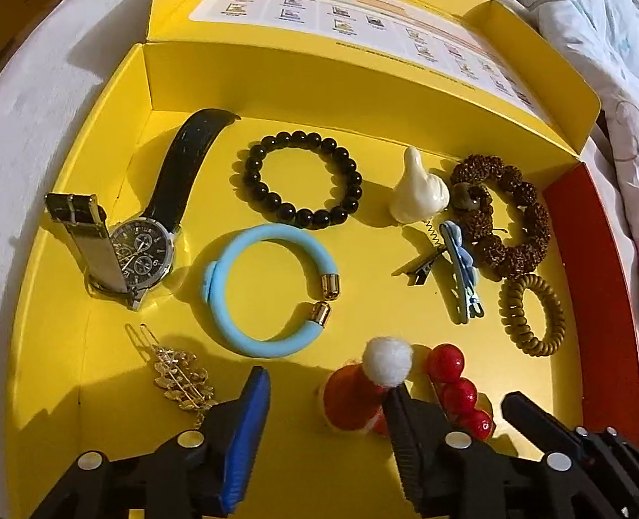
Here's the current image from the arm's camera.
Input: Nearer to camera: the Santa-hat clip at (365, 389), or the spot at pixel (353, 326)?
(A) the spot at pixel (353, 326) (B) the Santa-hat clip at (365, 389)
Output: B
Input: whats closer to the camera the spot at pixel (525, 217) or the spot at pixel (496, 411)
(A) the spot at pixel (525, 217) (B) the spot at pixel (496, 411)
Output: B
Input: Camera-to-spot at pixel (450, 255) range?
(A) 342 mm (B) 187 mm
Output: B
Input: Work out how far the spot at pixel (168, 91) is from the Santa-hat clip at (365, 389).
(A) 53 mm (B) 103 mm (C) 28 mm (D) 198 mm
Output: D
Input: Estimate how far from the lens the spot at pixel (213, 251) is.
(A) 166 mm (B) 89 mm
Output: A
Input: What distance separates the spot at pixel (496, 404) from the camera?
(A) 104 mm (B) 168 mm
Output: B
